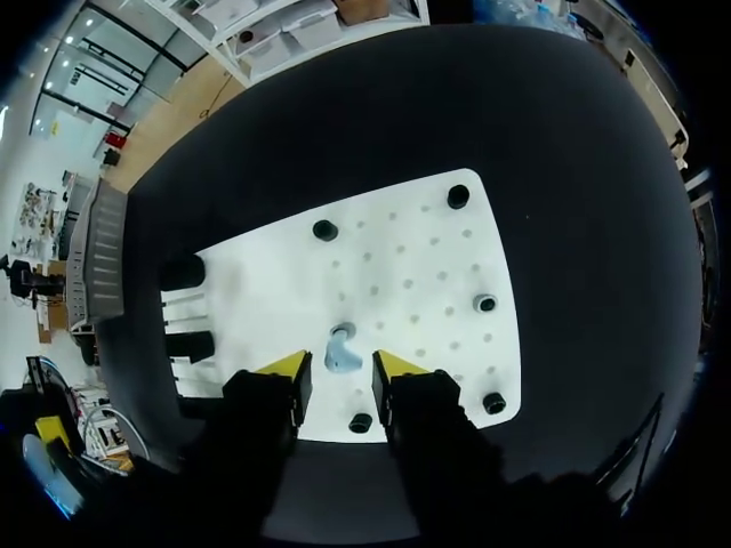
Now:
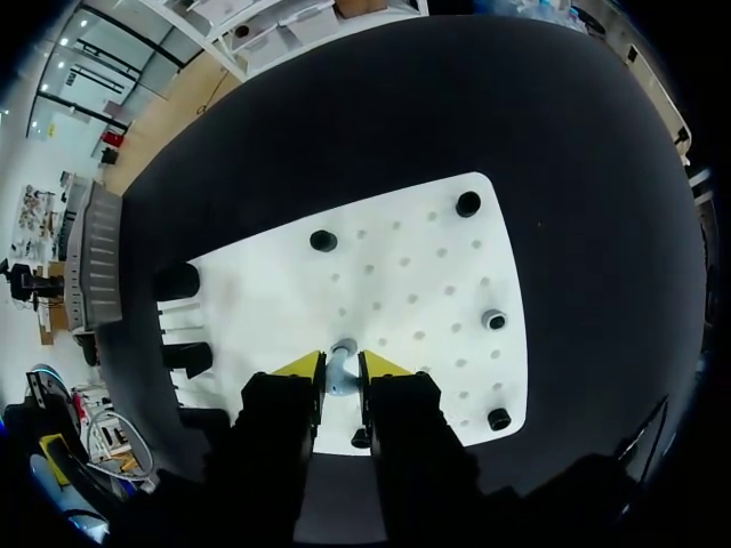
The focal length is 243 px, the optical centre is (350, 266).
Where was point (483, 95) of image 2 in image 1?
[474, 98]
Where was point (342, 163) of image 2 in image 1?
[342, 161]
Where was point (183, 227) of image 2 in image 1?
[189, 222]
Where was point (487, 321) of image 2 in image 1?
[477, 304]
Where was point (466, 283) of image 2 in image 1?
[458, 269]
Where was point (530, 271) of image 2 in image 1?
[519, 259]
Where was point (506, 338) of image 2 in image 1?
[497, 321]
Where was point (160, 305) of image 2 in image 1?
[164, 296]
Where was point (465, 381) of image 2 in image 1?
[459, 365]
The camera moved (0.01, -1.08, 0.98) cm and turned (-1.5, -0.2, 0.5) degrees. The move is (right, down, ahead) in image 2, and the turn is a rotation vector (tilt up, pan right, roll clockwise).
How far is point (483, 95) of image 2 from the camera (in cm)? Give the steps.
Same point in image 1: (474, 98)
Lens distortion: too large to triangulate
Depth ≈ 11.8 cm
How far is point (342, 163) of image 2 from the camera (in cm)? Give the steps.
Same point in image 1: (342, 161)
Lens distortion: small
With the camera's turn undone = (342, 161) rotated by (1.5, 0.2, -0.5) degrees = (342, 153)
Shift in y = 153 - 163 = -10 px
Pixels from centre = 153 - 266 = -113 px
Depth = (focal length × move down - pixels from centre × move ahead) / shift = (243 × (-1.08) - (-113) × 0.98) / (-10) = (-262.44 - (-110.74)) / (-10) = -151.7 / (-10) = 15.2 cm
